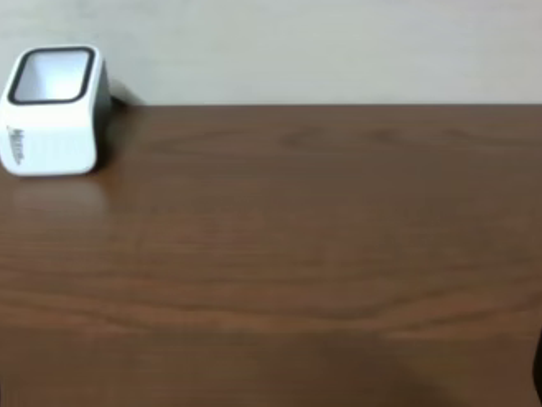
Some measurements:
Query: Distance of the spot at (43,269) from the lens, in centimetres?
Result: roughly 37.4 centimetres
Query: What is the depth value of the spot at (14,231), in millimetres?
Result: roughly 411 millimetres
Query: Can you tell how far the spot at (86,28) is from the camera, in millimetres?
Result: roughly 560 millimetres
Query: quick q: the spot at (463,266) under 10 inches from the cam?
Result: no
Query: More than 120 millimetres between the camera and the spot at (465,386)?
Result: yes
